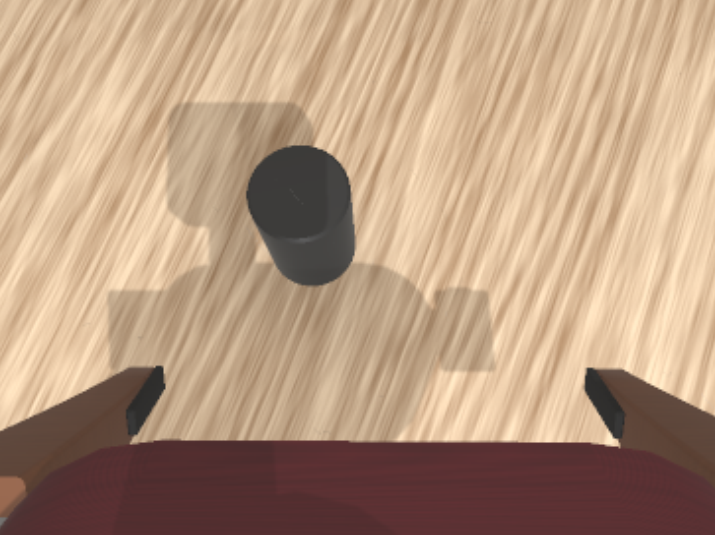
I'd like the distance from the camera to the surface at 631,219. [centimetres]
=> 29.7 cm
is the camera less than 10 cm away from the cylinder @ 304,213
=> No
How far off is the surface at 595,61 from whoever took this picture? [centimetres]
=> 31.7 cm
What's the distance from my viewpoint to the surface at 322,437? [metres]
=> 0.277 m
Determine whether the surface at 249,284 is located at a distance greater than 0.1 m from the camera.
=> Yes
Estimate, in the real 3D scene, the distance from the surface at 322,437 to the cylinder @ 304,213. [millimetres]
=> 91 mm
